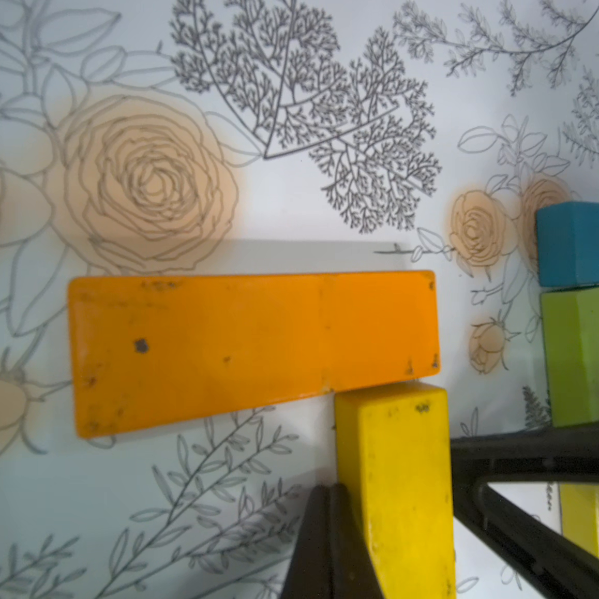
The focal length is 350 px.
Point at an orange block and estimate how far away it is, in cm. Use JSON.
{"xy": [185, 347], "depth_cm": 7.2}
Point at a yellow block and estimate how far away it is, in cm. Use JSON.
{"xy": [392, 423], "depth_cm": 9.3}
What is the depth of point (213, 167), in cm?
8.8
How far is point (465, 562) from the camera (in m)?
0.12
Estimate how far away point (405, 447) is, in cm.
9.4
